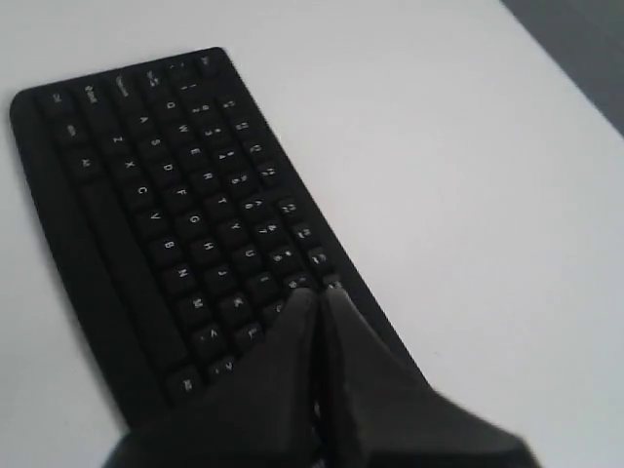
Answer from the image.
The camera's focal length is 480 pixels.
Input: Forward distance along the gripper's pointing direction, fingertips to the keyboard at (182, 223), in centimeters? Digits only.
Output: 15.4
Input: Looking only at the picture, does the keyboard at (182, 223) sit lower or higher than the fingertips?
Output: higher
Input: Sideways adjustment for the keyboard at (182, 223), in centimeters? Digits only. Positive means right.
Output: -7.3
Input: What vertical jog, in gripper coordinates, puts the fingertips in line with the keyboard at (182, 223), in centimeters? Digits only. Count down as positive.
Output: 2.6
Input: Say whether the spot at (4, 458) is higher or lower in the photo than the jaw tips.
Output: lower
